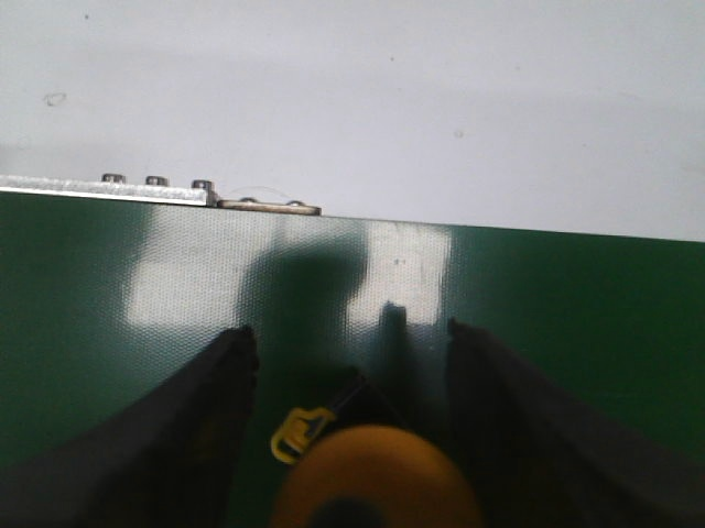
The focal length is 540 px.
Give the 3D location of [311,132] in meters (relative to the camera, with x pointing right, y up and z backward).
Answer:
(-0.019, 0.049, -0.247)

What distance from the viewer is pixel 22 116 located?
0.239 m

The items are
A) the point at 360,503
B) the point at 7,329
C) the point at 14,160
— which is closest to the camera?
the point at 360,503

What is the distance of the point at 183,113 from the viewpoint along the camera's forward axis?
244 millimetres

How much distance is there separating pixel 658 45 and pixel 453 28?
100 millimetres

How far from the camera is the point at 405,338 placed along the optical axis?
0.172 m

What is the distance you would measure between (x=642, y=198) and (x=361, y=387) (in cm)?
16.9

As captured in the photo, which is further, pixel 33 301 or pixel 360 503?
pixel 33 301

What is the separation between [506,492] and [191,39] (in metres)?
0.229

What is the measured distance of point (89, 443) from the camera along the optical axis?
0.073 metres

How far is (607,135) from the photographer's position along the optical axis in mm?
255

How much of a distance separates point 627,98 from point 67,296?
250 millimetres

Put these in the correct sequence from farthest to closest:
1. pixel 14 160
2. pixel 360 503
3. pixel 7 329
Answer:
pixel 14 160
pixel 7 329
pixel 360 503

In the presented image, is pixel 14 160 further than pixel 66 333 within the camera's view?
Yes

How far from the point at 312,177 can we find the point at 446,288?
96mm

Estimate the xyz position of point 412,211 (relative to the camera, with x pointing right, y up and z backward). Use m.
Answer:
(0.027, 0.013, -0.245)

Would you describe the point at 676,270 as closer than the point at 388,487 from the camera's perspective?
No

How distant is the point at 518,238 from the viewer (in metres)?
0.177

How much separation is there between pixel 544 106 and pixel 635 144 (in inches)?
1.81

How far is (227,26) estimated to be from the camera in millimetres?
250

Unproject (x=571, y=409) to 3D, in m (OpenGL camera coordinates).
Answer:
(0.034, -0.026, -0.084)

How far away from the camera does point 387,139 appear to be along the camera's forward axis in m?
0.248

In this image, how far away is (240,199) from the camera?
0.784ft
